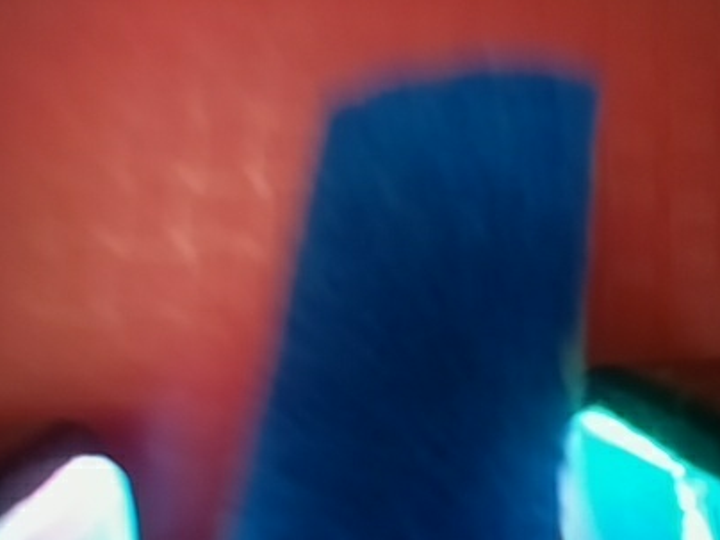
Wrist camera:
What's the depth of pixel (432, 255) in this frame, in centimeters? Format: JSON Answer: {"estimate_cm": 8.7}
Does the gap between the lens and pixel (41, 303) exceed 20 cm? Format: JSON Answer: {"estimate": false}
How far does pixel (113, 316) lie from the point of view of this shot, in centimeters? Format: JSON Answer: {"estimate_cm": 8.5}
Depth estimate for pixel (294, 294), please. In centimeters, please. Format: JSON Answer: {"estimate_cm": 8.6}
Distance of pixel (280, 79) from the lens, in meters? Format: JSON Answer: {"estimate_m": 0.086}
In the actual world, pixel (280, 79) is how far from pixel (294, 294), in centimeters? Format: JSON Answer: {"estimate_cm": 3.2}
